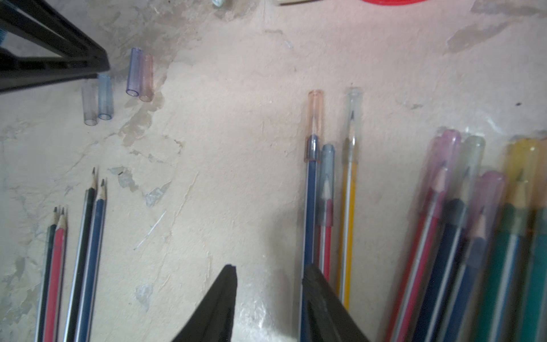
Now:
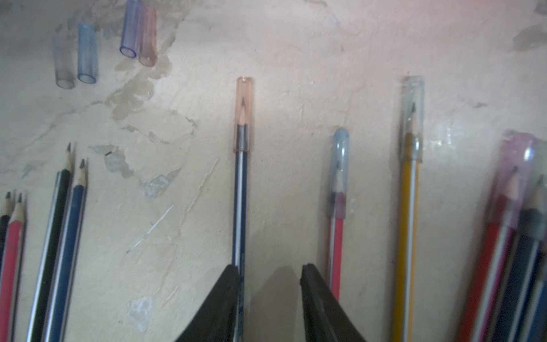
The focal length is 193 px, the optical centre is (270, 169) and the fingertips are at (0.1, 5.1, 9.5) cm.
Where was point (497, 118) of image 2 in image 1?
[431, 117]
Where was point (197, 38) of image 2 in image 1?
[182, 75]
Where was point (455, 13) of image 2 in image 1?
[394, 24]
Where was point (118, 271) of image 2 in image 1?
[128, 264]
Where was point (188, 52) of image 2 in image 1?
[176, 87]
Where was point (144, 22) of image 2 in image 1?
[143, 67]
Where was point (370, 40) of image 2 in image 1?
[318, 59]
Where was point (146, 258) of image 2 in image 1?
[147, 253]
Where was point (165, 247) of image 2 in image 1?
[160, 244]
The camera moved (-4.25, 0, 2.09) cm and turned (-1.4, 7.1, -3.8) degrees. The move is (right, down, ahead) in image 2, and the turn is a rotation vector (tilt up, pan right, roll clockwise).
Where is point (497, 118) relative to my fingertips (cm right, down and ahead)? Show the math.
Match in image 1: (431, 117)
Lens distortion: small
With the camera's turn undone = (431, 117) rotated by (1.4, -7.1, 3.8) degrees = (398, 126)
Disparity in x = 398 − 497 = -99 px
Pixels from centre = 398 − 270 = 128 px
Depth = (focal length × move right − pixels from centre × move ahead) ÷ disparity = (193 × (-4.25) − 128 × 2.09) ÷ (-99) = (-820.25 − 267.52) ÷ (-99) = -1087.77 ÷ (-99) = 11.0 cm
Right of the camera ≈ 13.0 cm
Down from the camera ≈ -2.7 cm
Offset = (right, down, depth) − fingertips = (13.0, -2.7, 11.0) − (0.1, 5.1, 9.5) = (12.9, -7.8, 1.5) cm
Would the fingertips close on that exact spot? no
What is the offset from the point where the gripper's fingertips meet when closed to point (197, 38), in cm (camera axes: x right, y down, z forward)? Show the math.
Match in image 1: (182, 75)
Lens distortion: small
With the camera's turn undone = (182, 75) rotated by (1.4, -7.1, 3.8) degrees = (157, 56)
Disparity in x = 157 − 197 = -40 px
Pixels from centre = 157 − 270 = -113 px
Depth = (focal length × move right − pixels from centre × move ahead) ÷ disparity = (193 × (-4.25) − (-113) × 2.09) ÷ (-40) = (-820.25 − (-236.17)) ÷ (-40) = -584.08 ÷ (-40) = 14.6 cm
Right of the camera ≈ -5.5 cm
Down from the camera ≈ -9.3 cm
Offset = (right, down, depth) − fingertips = (-5.5, -9.3, 14.6) − (0.1, 5.1, 9.5) = (-5.6, -14.4, 5.1) cm
Would the fingertips close on that exact spot? no
